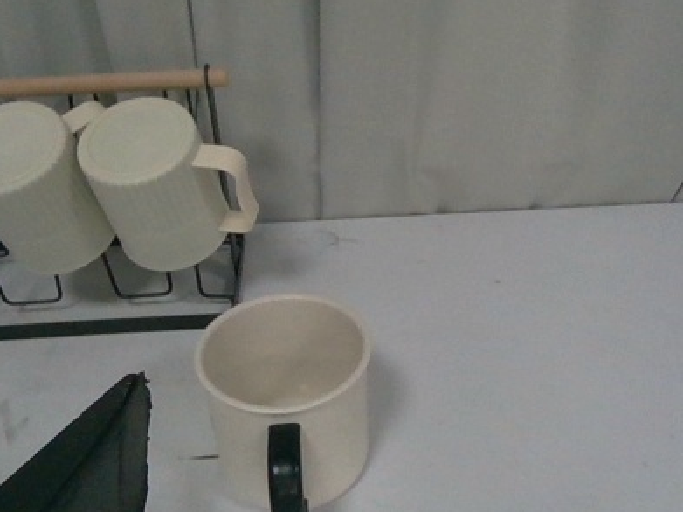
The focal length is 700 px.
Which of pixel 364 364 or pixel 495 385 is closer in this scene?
pixel 364 364

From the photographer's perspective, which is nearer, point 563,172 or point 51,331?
point 51,331

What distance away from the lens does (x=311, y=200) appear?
62.8 cm

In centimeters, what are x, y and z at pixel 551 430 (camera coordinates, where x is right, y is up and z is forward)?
(12.8, -10.7, 43.0)

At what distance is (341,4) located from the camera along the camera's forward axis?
504 millimetres

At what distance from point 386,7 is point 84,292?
0.318m

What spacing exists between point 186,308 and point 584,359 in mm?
291

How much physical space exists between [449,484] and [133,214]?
0.820 ft

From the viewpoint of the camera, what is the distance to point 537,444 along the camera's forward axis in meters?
0.421

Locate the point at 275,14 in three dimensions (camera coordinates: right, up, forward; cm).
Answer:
(-5.0, 18.0, 51.1)

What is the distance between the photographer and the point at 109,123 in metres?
0.431

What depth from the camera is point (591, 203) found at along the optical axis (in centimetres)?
64.7

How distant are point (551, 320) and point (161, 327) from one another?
0.948 feet

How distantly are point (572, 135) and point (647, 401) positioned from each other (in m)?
0.246

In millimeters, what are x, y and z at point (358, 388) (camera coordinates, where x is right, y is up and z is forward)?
(9, -68, 360)

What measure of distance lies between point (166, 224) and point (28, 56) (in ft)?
0.619

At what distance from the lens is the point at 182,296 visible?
54.0 centimetres

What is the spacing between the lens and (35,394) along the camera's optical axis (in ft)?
1.551

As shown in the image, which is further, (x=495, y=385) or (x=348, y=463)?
(x=495, y=385)

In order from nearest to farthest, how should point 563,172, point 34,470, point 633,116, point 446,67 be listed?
point 34,470 < point 446,67 < point 633,116 < point 563,172

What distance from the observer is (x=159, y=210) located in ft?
1.430

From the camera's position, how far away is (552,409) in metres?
0.445

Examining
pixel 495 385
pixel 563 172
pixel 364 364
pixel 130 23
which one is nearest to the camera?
pixel 364 364
